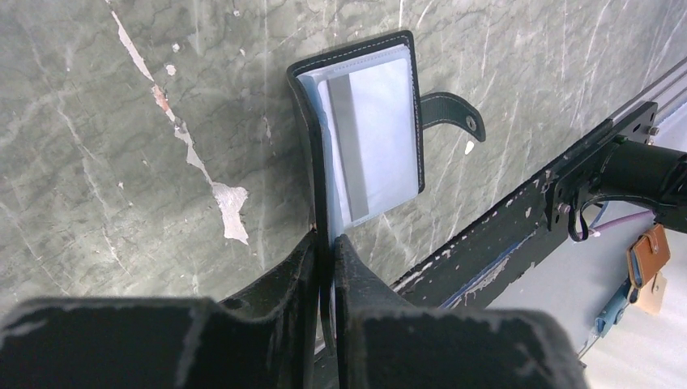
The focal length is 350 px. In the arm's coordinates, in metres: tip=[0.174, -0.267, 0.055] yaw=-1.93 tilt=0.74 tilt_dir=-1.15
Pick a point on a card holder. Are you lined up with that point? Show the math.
Card holder: at (376, 122)
Going straight down, the gripper lands at: (279, 197)
Offset right in the picture ≈ 0.056 m
Offset up in the picture ≈ 0.037 m
Picture right, in the arm's axes = (cos(yaw), sin(yaw)) = (cos(-1.93), sin(-1.93)) = (-0.352, -0.936)
Picture up, in the arm's axes = (-sin(yaw), cos(yaw)) = (0.936, -0.352)
Move = offset right × picture right + offset up × picture up = 0.056 × (-0.352, -0.936) + 0.037 × (0.936, -0.352) = (0.015, -0.065) m
New position = tip + move = (0.174, -0.267) + (0.015, -0.065) = (0.189, -0.332) m
Distance to move = √(0.015² + (-0.065)²) = 0.067 m
Lined up (within 0.02 m)? 0.067 ≥ 0.02, so no
